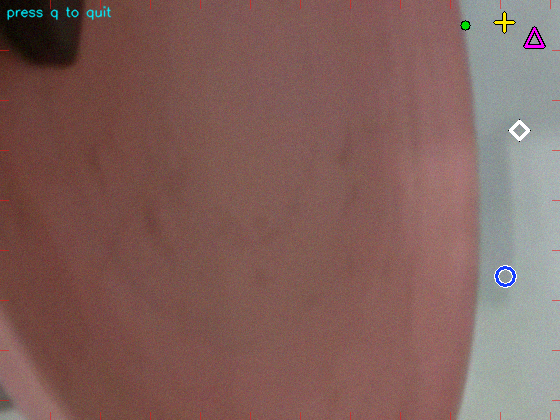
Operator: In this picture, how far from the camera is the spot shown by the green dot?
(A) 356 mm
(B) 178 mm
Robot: (A) 356 mm
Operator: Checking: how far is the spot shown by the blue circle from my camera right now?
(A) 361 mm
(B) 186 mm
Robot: (A) 361 mm
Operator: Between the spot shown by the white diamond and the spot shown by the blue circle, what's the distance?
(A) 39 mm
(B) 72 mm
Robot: (B) 72 mm
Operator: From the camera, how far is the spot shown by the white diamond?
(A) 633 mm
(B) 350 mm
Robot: (B) 350 mm
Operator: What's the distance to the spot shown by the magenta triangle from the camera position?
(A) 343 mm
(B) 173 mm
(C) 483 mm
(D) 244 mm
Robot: (A) 343 mm
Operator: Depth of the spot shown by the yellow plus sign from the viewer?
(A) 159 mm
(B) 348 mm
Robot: (B) 348 mm
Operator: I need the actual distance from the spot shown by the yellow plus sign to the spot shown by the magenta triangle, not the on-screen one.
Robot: 16 mm
